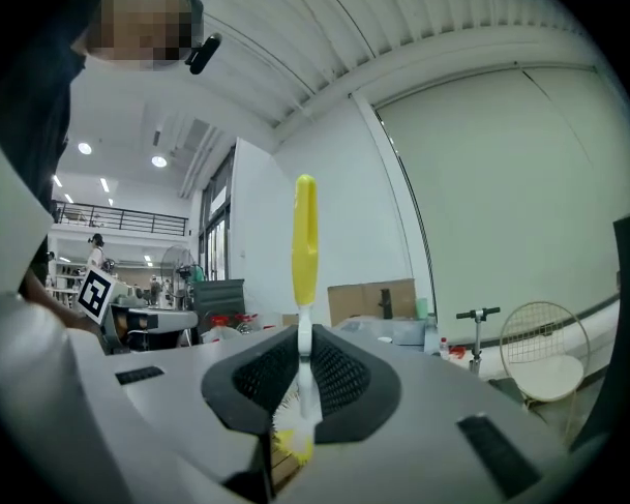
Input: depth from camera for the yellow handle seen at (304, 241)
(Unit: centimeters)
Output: 10.3
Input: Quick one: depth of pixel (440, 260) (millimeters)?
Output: 910
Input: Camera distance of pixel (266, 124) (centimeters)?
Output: 157.0
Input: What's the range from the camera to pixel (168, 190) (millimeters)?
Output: 4363
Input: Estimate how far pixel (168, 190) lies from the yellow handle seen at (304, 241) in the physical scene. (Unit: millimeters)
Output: 7423
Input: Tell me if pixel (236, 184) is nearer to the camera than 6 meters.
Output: yes
